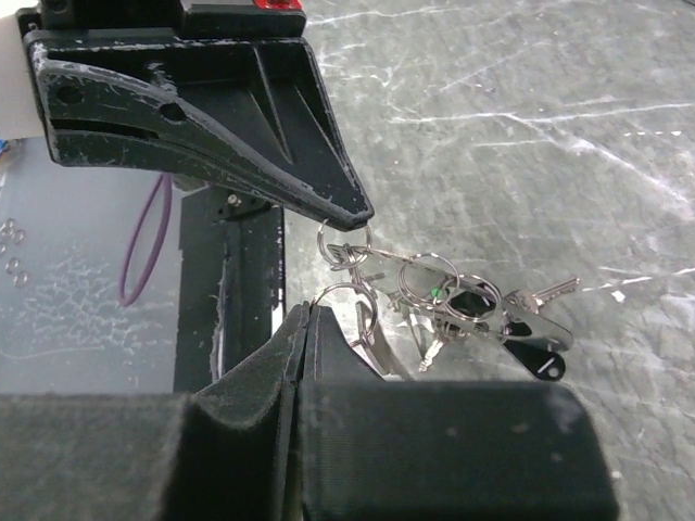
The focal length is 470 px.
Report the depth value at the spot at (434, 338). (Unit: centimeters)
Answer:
35.2 cm.
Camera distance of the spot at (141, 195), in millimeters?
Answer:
556 mm.
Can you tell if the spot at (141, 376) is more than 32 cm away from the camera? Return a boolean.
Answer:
True
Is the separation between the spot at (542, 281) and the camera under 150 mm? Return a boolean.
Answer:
False
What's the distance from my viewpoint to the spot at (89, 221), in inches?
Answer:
22.9 in.
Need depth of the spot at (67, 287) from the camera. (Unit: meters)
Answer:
0.553 m.
